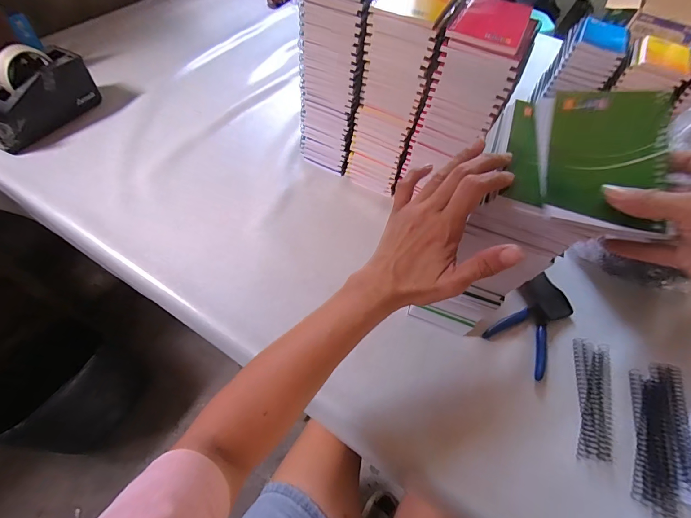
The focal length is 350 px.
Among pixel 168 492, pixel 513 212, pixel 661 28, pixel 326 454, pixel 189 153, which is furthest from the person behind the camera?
pixel 661 28

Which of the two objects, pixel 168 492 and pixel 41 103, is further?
pixel 41 103

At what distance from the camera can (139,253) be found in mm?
487

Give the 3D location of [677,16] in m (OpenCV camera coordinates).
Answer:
(1.474, -1.083, 1.586)

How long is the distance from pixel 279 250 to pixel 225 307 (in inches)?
4.67

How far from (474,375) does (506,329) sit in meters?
0.085

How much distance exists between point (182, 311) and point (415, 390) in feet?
1.067

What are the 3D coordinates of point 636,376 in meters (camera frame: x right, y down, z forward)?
(0.378, 0.153, 0.472)

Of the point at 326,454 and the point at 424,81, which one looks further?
the point at 326,454

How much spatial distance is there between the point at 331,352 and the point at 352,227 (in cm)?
31.2

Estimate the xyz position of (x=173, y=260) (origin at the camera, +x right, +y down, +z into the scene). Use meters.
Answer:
(-0.248, 0.001, 0.488)

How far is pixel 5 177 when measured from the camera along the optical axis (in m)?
0.552

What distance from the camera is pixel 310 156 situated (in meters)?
0.634

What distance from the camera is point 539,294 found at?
1.713 feet

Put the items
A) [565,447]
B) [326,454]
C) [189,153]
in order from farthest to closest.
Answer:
[189,153] → [326,454] → [565,447]

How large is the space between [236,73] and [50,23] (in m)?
0.558

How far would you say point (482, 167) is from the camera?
265mm

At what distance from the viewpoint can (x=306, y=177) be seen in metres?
0.629

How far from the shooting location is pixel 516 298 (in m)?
0.518

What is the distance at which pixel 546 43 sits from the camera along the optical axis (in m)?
0.762

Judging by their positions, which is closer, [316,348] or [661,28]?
[316,348]

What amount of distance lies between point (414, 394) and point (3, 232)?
1.035m

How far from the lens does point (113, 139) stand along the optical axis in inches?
24.11
